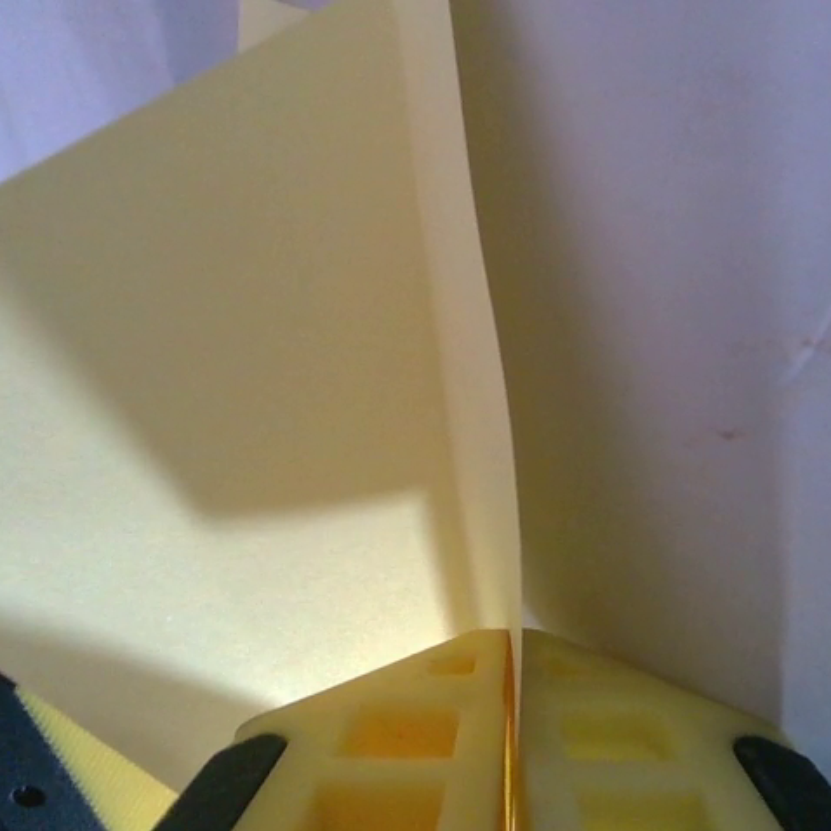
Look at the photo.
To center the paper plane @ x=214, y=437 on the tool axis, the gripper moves 1.9 in left and 0.8 in up.
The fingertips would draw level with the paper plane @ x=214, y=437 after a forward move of 1.1 in.
